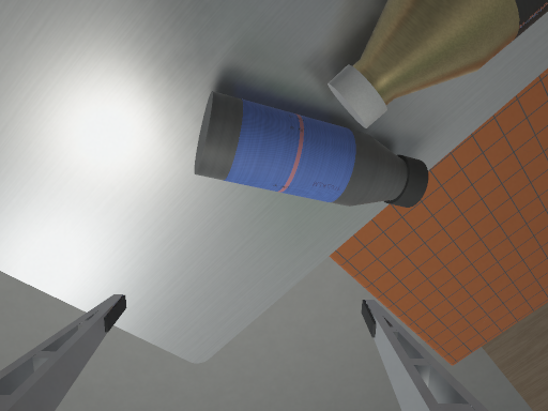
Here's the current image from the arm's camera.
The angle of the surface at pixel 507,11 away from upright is 83 degrees.
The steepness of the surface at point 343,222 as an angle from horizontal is 0 degrees.
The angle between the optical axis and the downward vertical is 31 degrees.
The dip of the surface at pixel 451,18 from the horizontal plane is 31 degrees.
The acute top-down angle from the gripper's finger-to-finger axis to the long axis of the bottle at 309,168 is 17 degrees.
